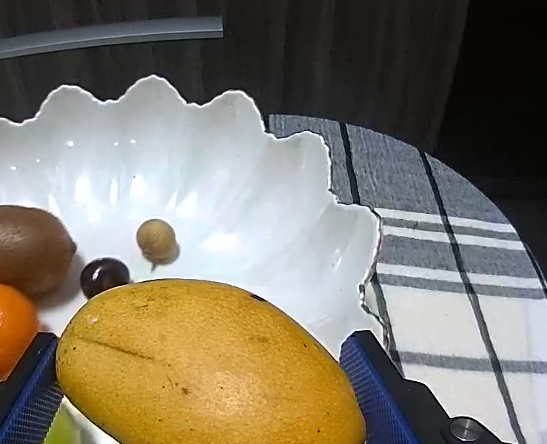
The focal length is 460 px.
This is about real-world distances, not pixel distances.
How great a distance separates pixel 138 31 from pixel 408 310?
615 millimetres

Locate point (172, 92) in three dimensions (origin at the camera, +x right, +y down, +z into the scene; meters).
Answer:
(-0.064, -0.084, 0.284)

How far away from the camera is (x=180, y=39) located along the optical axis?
68.3cm

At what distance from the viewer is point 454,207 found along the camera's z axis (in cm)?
31.8

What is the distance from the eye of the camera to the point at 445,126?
0.805 metres

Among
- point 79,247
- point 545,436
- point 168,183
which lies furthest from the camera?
point 168,183

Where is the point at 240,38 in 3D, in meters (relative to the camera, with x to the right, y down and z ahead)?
(-0.046, -0.297, 0.698)

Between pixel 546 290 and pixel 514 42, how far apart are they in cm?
42.9

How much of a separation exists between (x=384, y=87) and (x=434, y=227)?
554 mm

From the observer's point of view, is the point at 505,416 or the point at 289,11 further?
the point at 289,11

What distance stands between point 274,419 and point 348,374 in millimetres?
34

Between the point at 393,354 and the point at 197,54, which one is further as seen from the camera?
the point at 197,54

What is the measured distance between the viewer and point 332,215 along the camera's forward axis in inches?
8.91

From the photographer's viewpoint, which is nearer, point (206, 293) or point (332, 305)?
point (206, 293)

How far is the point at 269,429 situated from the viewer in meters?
0.082

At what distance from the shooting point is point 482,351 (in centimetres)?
23.8

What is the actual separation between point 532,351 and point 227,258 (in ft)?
0.644

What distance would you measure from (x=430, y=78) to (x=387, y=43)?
0.115 m

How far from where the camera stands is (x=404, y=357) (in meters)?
0.235

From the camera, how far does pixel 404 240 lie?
11.59 inches

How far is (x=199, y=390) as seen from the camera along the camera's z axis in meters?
0.086

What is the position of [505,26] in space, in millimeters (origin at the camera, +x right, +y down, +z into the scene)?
(345, -274, 554)

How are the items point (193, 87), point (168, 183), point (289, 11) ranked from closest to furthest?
point (168, 183)
point (289, 11)
point (193, 87)
